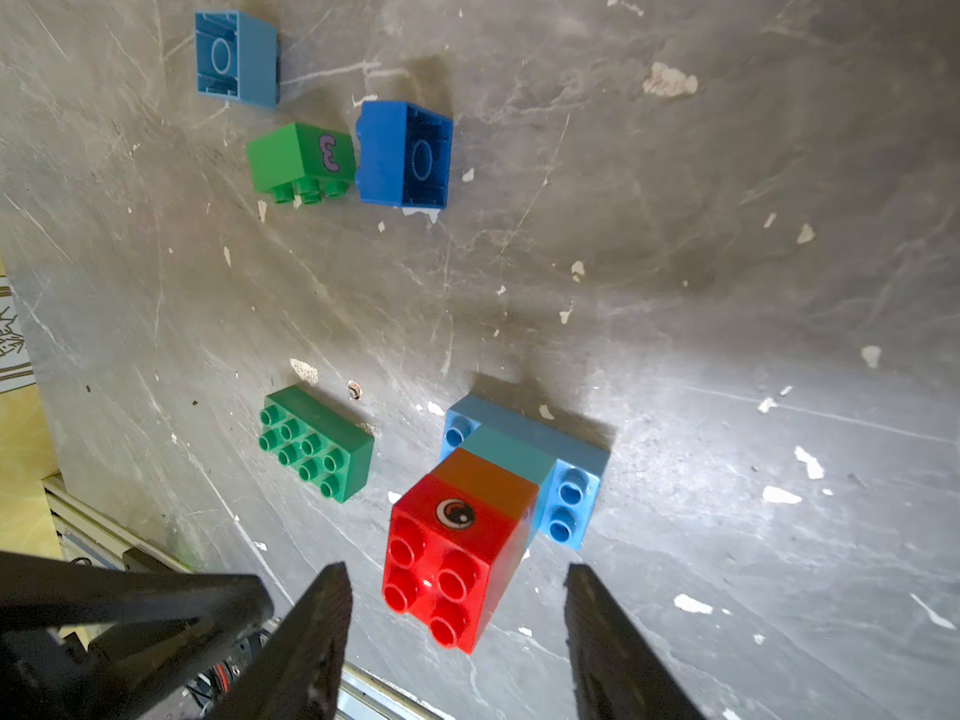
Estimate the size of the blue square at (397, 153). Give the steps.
True size ≈ 3.5 cm
Edge pixels: (361, 151), (449, 157)
Size in the image = √((449 − 361)² + (157 − 151)²) = 88 px
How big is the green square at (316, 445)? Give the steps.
True size ≈ 6.6 cm
Edge pixels: (263, 409), (366, 478)
Size in the image = √((366 − 263)² + (478 − 409)²) = 124 px
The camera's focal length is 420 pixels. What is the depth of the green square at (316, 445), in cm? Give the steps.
Distance = focal length × true size ÷ size in the image = 420 × 6.6 ÷ 124 = 22.4 cm
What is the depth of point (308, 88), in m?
0.198
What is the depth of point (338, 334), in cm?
22.2
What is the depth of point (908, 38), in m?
0.105
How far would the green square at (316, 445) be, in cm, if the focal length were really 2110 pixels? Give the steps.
Distance = focal length × true size ÷ size in the image = 2110 × 6.6 ÷ 124 = 112.3 cm
